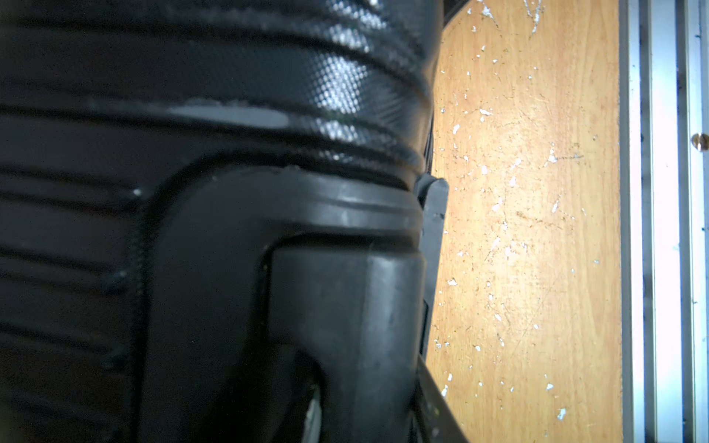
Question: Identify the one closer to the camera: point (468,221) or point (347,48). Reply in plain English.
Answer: The nearer one is point (347,48).

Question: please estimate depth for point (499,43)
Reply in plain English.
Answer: That's 10.2in.

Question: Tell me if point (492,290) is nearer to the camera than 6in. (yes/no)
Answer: No

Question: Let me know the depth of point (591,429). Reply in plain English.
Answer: Roughly 9.2in.

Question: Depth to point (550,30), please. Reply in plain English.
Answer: Looks like 10.0in.

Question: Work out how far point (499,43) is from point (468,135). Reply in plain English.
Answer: Roughly 3.8in.

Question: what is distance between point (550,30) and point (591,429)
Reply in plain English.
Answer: roughly 14.6in

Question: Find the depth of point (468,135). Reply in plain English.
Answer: It's 10.2in away.

